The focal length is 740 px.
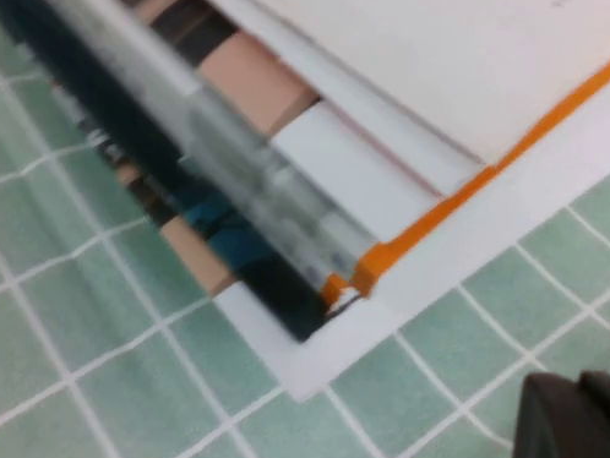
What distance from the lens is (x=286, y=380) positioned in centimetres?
22.9

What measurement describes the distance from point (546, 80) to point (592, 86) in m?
0.02

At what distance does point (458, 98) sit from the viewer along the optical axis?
0.695 ft

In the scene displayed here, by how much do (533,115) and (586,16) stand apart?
55mm

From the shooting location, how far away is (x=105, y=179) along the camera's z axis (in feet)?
1.06

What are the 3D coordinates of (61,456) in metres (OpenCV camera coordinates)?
(-0.084, 0.079, 0.255)

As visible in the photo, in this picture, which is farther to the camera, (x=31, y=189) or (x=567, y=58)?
(x=31, y=189)

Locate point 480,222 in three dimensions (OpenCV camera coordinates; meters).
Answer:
(0.063, -0.002, 0.272)

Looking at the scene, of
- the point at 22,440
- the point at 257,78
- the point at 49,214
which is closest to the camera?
the point at 257,78

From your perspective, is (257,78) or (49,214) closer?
(257,78)

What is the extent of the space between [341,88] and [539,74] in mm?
62

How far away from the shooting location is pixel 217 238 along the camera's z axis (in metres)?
0.25

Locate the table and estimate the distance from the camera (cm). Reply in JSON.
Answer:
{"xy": [37, 383], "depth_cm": 26.8}

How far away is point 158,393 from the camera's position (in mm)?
272

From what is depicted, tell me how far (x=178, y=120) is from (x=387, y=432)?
137mm

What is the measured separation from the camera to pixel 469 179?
198 millimetres

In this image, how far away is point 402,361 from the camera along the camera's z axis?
294mm

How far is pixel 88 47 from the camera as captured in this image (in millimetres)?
274
